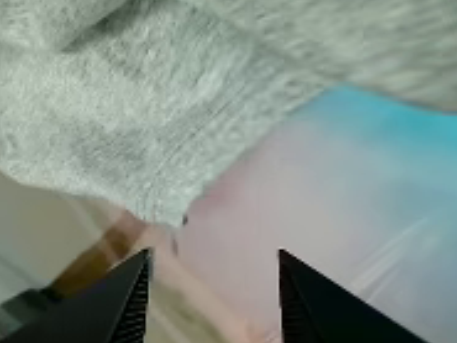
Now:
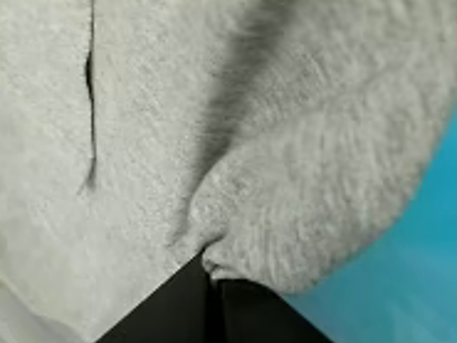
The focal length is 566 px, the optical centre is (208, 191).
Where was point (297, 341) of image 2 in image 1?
on the gripper
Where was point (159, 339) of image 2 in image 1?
on the gripper
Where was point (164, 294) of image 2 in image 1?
on the gripper
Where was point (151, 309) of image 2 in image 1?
on the gripper
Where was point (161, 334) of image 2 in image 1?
on the gripper
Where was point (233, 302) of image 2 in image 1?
on the gripper
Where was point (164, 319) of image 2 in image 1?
on the gripper
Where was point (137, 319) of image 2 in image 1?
on the gripper
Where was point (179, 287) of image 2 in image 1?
on the gripper
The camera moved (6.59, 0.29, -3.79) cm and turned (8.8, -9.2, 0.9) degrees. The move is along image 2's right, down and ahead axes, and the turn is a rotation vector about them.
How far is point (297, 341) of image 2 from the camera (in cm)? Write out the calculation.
Match in image 1: it moves with the camera, so can't triangulate
Depth ~ 13.0 cm
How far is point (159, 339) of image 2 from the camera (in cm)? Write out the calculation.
Match in image 1: it moves with the camera, so can't triangulate
Depth ~ 13.1 cm
